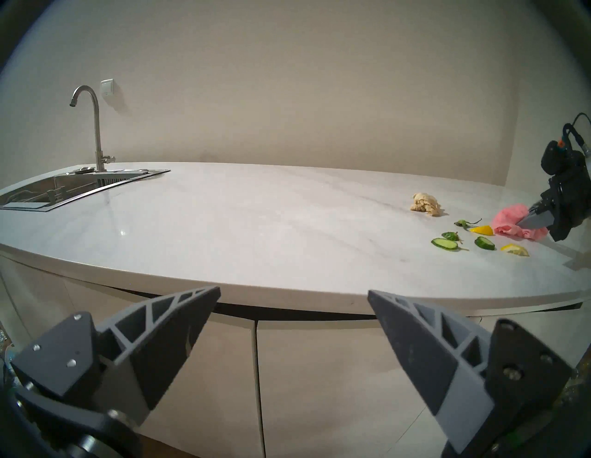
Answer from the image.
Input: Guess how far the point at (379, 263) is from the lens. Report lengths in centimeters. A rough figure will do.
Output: 21
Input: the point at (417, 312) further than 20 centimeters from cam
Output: No.
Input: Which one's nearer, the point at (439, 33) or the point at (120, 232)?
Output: point at (120, 232)
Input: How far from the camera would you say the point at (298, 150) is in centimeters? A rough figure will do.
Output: 106
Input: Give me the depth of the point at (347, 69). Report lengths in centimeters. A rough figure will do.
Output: 93
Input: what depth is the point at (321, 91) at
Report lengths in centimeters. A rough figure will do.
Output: 96
